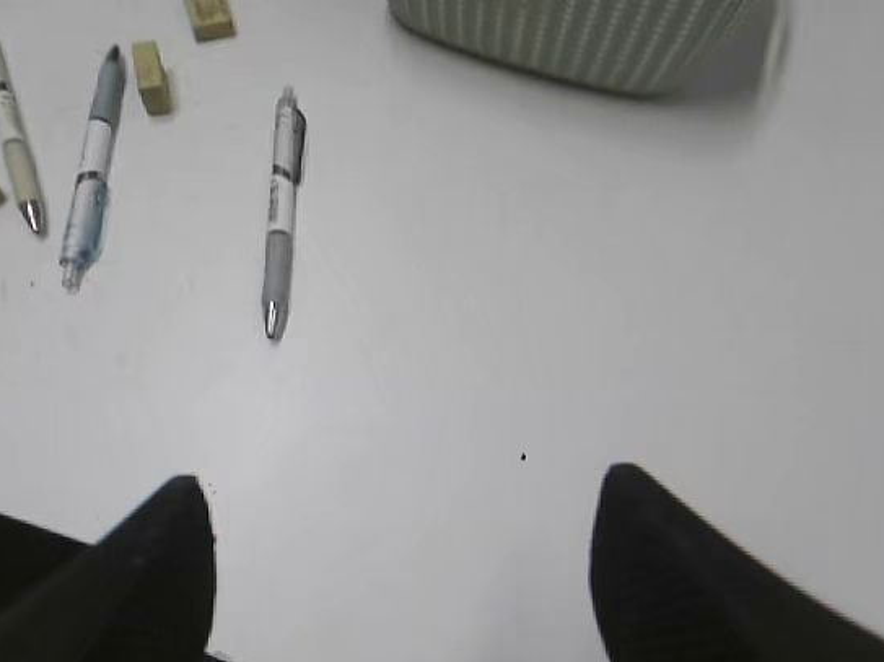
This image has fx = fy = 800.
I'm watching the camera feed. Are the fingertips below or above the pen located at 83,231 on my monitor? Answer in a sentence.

The fingertips appear below the pen located at 83,231 in the image.

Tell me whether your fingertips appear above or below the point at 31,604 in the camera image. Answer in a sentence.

In the camera image, the fingertips are above the point at 31,604.

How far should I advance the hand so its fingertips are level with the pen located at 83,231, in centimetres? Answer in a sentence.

Counting only the direction the gripper points, the pen located at 83,231 is ahead of the jaw tips by 27.1 cm.

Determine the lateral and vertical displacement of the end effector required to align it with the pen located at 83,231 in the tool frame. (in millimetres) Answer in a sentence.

The alignment correction needed for the pen located at 83,231 in gripper coordinates is 146 mm left and 28 mm down.

